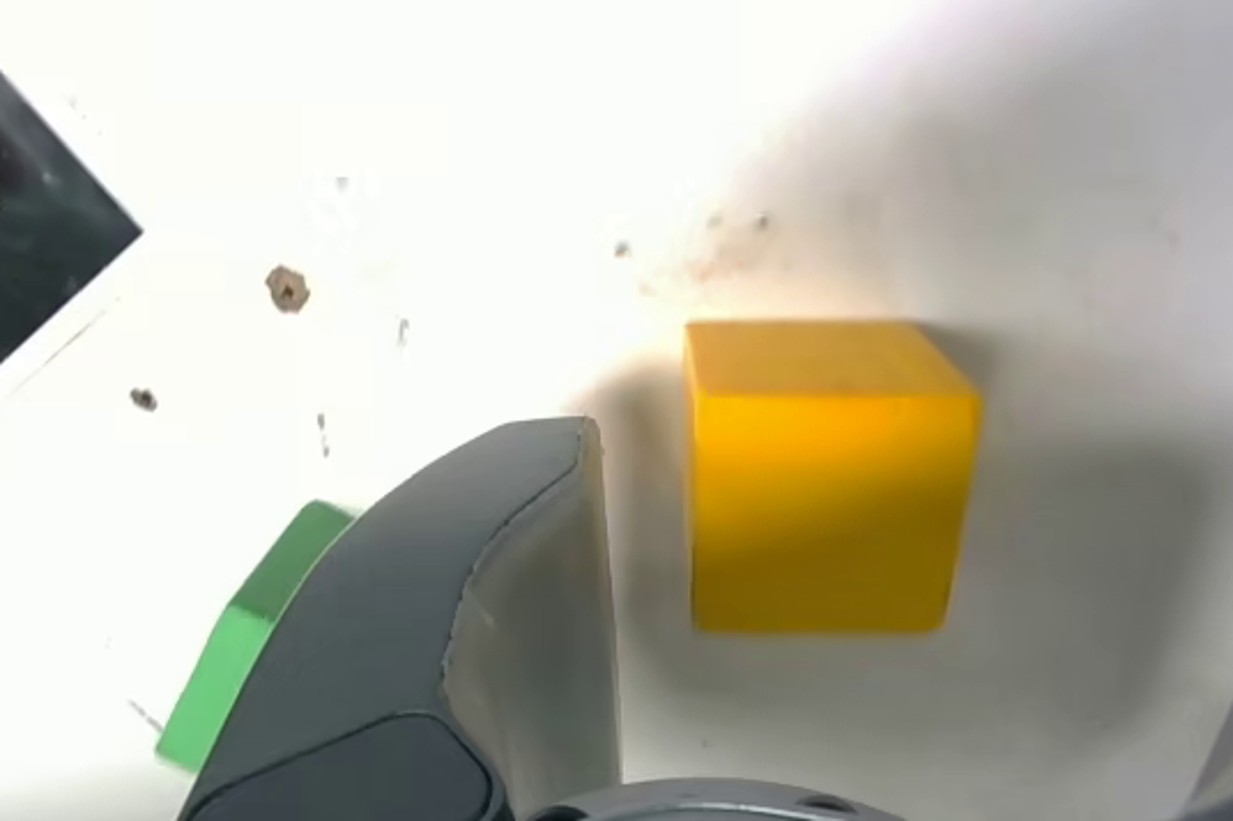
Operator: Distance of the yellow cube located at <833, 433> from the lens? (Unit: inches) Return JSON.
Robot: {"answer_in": 4.9}
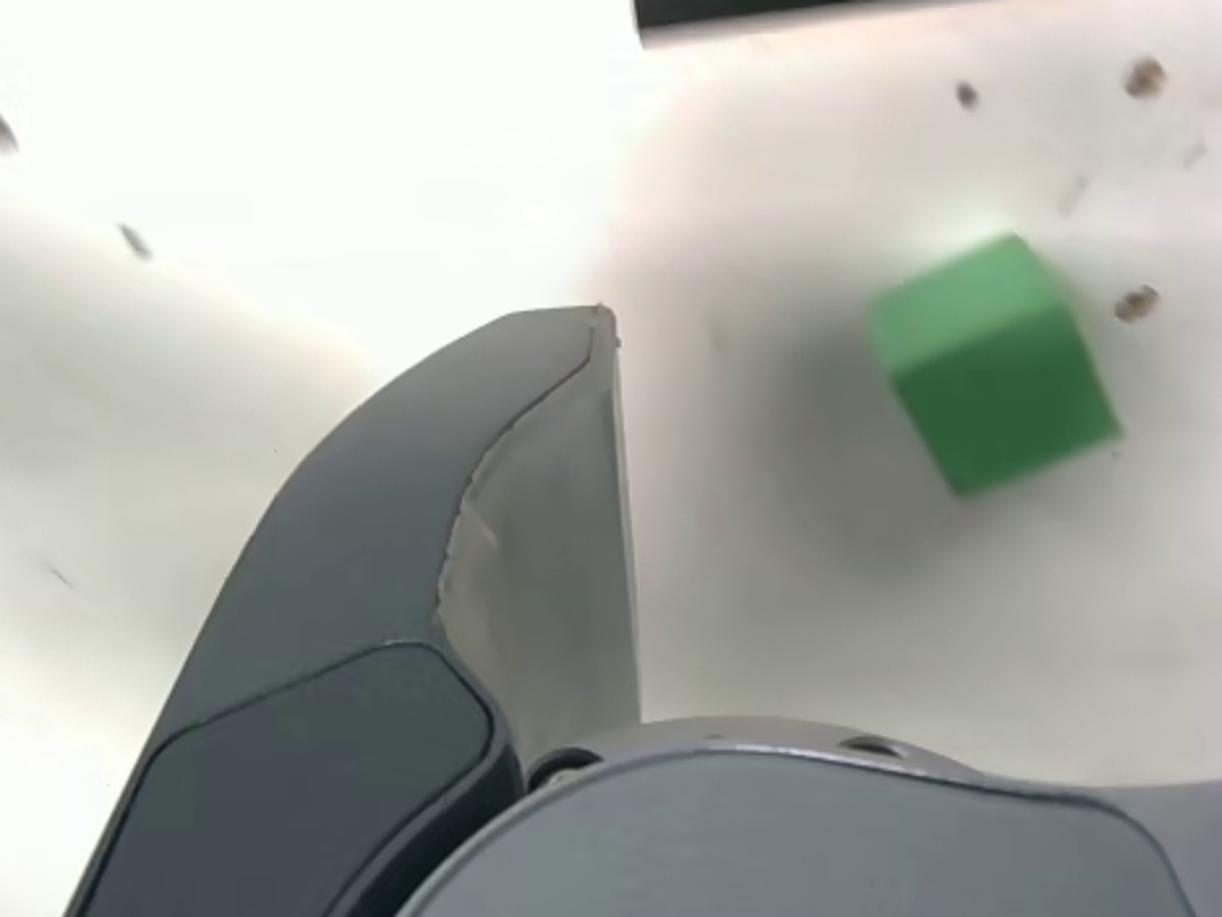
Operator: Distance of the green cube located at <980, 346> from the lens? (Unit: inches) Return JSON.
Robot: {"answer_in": 8.7}
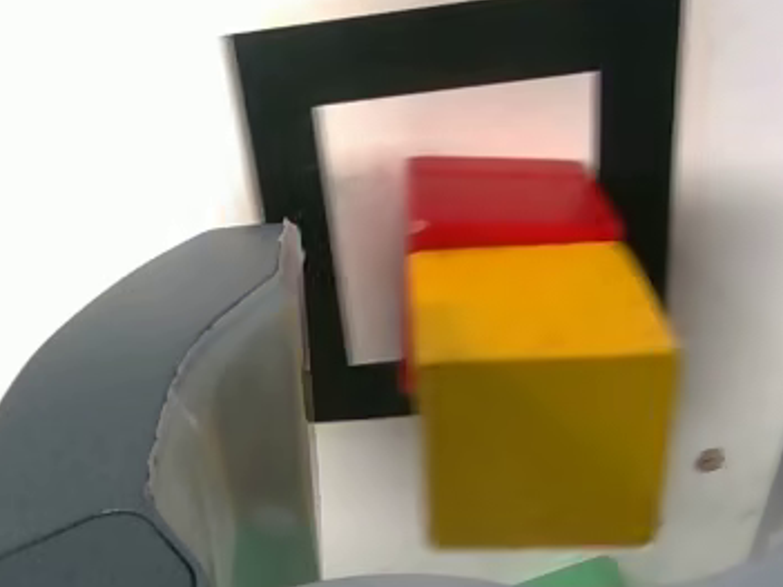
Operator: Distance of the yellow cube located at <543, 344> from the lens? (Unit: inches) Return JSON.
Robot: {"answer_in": 5.7}
